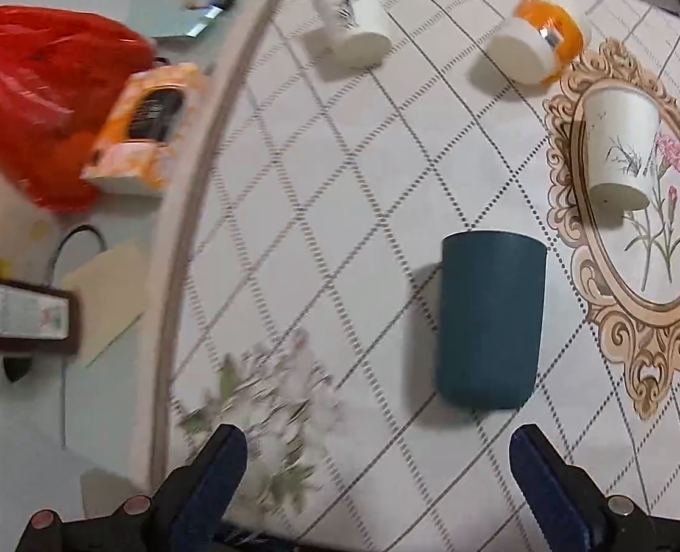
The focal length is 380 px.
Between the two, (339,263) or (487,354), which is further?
(339,263)

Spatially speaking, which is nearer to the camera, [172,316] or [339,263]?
[339,263]

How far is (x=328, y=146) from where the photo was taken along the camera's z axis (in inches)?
12.45

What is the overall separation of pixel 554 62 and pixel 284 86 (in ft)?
0.83

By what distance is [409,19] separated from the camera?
33.6 cm

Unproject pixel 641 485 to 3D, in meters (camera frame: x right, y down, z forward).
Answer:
(0.252, 0.169, 0.199)

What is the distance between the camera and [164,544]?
0.193ft

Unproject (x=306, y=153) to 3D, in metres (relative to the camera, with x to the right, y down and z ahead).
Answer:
(-0.031, -0.108, 0.319)

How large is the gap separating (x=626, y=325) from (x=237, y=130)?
0.39 metres

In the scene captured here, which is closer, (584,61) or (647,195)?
(647,195)

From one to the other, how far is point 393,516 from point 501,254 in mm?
208

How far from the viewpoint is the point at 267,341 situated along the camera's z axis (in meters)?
0.29

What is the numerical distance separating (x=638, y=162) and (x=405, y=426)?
270 mm

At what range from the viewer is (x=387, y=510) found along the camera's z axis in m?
0.24

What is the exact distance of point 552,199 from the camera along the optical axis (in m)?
0.27

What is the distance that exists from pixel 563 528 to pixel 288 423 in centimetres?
23.9

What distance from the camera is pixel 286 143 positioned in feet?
1.07

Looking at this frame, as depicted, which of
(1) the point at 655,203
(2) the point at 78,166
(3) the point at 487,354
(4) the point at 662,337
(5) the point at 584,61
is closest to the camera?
(3) the point at 487,354

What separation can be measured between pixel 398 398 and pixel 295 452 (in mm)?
92

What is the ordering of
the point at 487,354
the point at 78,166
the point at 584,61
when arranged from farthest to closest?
the point at 78,166, the point at 584,61, the point at 487,354

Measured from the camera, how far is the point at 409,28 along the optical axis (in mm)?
332

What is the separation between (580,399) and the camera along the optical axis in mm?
231

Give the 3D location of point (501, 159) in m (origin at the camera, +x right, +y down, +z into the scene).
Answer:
(0.131, -0.101, 0.283)
